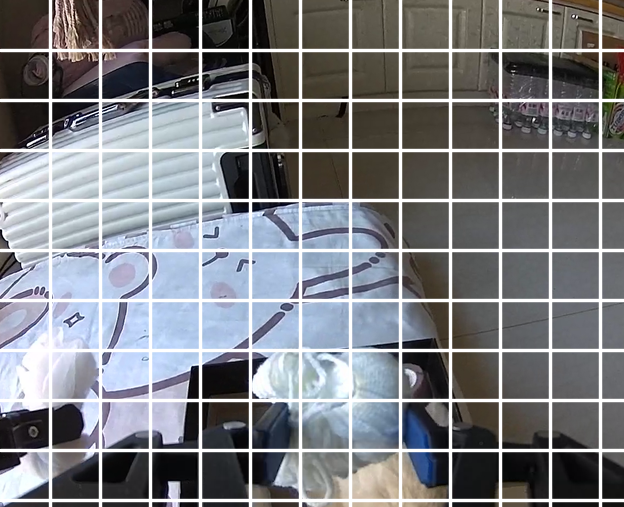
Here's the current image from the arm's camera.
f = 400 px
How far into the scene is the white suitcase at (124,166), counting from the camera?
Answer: 530 mm
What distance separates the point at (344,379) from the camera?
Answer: 127 mm
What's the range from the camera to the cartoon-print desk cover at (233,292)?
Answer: 472 mm
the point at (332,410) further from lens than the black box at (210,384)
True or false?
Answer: false
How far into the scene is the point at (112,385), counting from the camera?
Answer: 385 mm
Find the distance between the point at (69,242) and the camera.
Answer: 589 mm
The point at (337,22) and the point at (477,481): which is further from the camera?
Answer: the point at (337,22)
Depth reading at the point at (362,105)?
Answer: 1356 mm
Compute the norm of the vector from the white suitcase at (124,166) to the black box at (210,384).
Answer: 366 mm
